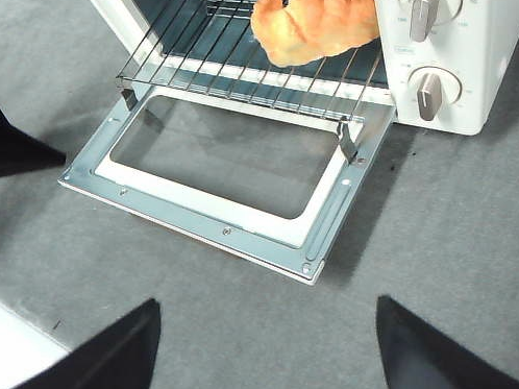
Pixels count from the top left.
Question: how far is the bread off the gripper centerline, left or right?
Answer: Looks like 4.6 centimetres right.

Question: fingers -> the knob at pixel (x=437, y=87): lateral, vertical, depth?
Answer: It needs 11.7 centimetres right, 2.7 centimetres up and 22.6 centimetres forward.

Question: fingertip offset to the rack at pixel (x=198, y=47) in gripper frame?
Answer: That's 7.3 centimetres left, 4.1 centimetres up and 43.3 centimetres forward.

